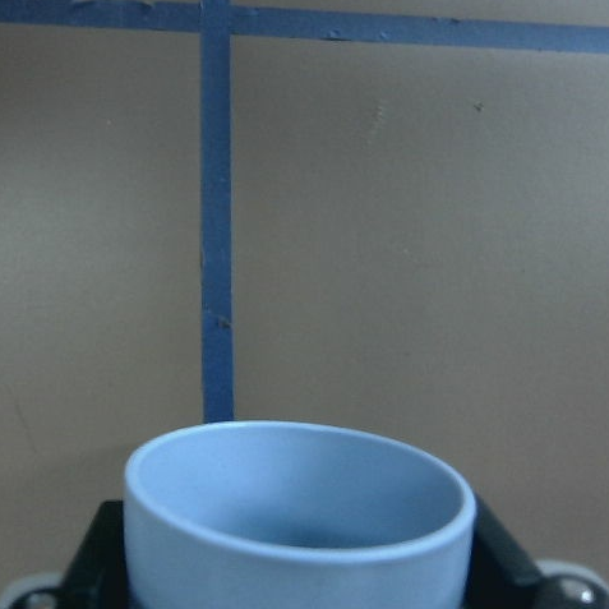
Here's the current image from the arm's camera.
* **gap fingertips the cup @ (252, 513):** 0.4 inches
